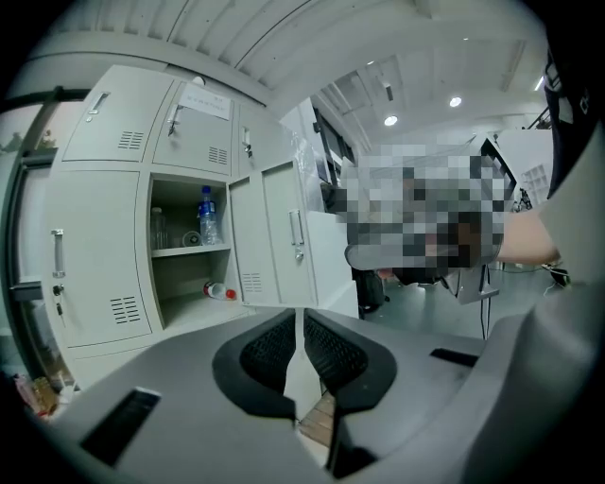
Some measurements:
Need depth of the point at (x=340, y=135) from the camera.
Answer: Its depth is about 4.371m.
What's the z-distance of the open door located at (x=279, y=235) from the camera?
Answer: 0.403m, roughly.
how far the point at (x=250, y=300) from the open door located at (x=279, y=235)
Answer: Estimated: 0.243m.
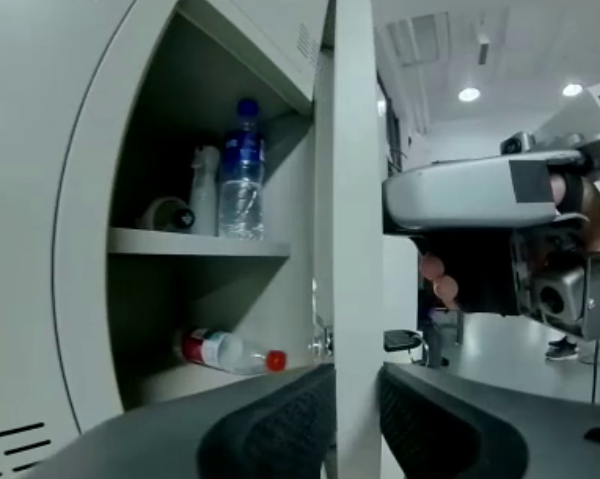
Need depth of the point at (x=437, y=335) from the camera.
Answer: Its depth is about 1.414m.
What's the z-distance of the point at (x=523, y=91) from the camera?
Answer: 3.090m, roughly.
how far the point at (x=250, y=332) from the point at (x=170, y=206)
Answer: Estimated: 0.253m.
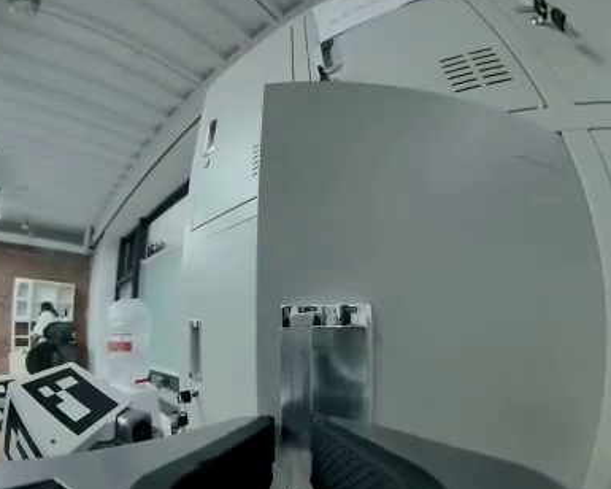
Need depth of the point at (x=67, y=267) from the camera.
Answer: Its depth is about 3.223m.
What's the z-distance of the metal door handle located at (x=324, y=358) from the camera?
Answer: 0.102m, roughly.
how far the metal door handle located at (x=324, y=358) from the point at (x=115, y=227)
Answer: Estimated: 4.243m.
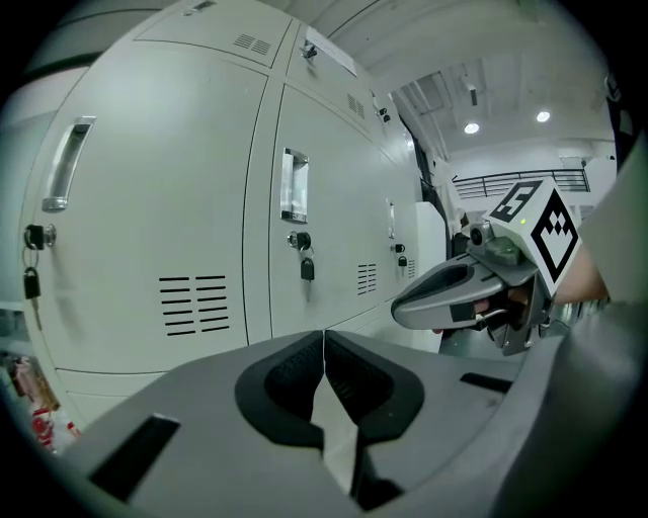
Need depth of the door handle located at (x=294, y=187) from the camera.
Answer: Its depth is about 0.200m.
What's the z-distance of the point at (x=442, y=272) from the camera?
Answer: 0.145m, roughly.
how far the door handle located at (x=294, y=187) from the point at (x=218, y=212)
Answer: Estimated: 0.105m.
